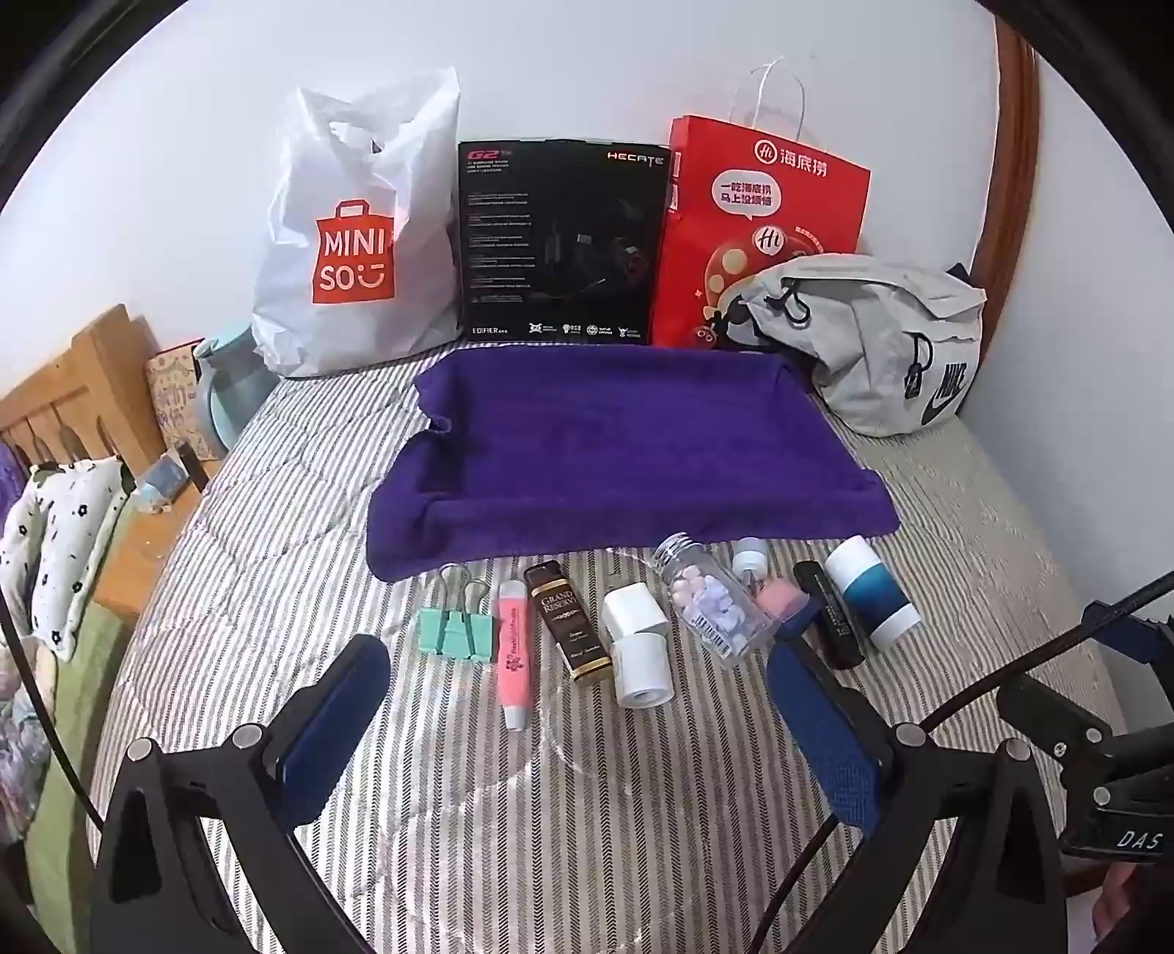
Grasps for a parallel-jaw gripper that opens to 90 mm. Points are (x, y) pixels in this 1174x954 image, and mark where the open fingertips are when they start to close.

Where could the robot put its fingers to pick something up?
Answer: [[588, 655], [681, 646]]

